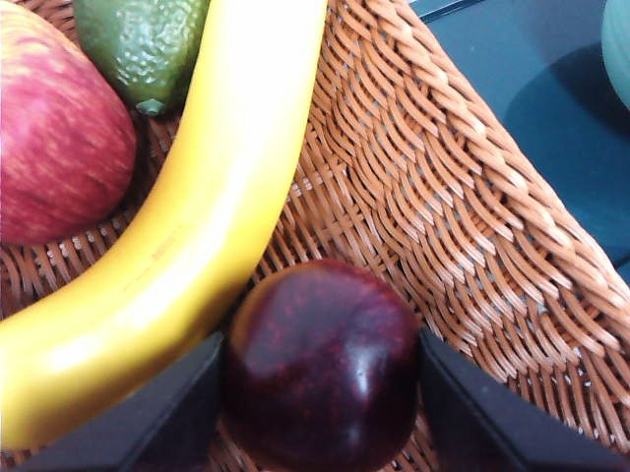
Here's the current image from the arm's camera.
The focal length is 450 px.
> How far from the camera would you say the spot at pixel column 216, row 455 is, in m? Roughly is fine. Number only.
0.16
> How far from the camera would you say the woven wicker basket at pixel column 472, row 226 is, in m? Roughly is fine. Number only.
0.14
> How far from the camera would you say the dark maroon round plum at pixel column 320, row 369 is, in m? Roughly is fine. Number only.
0.10
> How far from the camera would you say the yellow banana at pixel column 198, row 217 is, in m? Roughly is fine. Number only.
0.13
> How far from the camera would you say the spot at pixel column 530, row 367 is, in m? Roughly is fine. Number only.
0.14
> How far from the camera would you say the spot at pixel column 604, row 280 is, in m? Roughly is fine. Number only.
0.12
